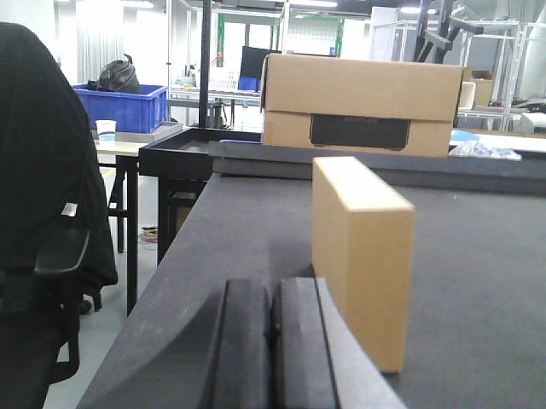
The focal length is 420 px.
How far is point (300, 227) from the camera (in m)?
0.731
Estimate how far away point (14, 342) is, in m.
0.920
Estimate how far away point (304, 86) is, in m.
1.016
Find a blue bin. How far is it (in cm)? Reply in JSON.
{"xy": [137, 112], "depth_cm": 168.4}
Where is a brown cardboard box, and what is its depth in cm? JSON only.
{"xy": [370, 97], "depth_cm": 102.8}
